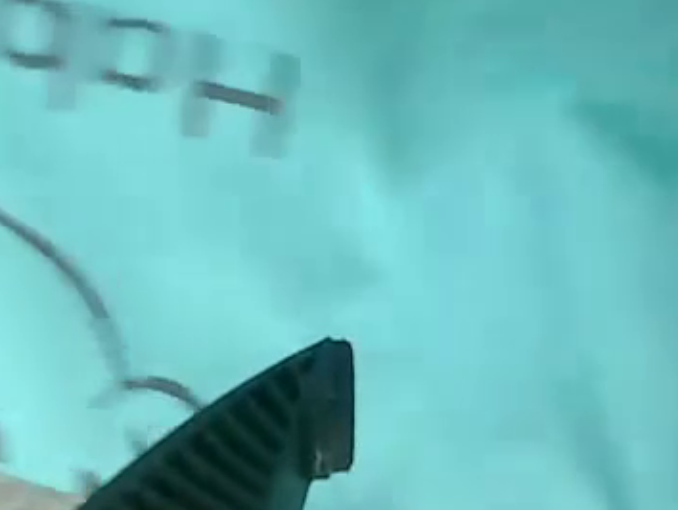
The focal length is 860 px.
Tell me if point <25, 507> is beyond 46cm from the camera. No
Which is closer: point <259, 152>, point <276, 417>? point <276, 417>
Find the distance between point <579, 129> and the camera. Maybe 15.9cm.
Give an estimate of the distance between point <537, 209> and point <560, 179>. The distance is about 0.8cm.
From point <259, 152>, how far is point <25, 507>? Roughly 10.5cm in a straight line.
